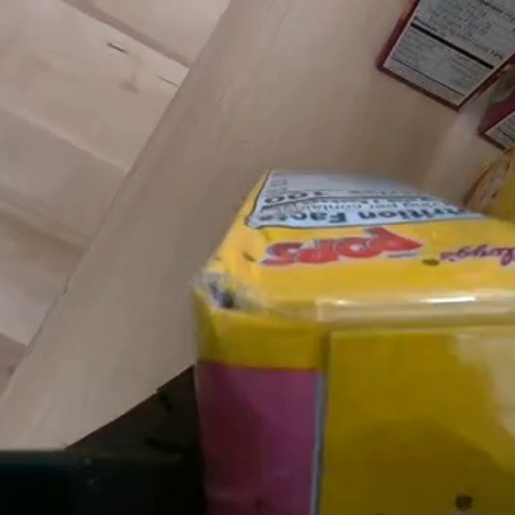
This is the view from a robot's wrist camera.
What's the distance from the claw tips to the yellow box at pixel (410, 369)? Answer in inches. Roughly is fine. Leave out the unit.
2

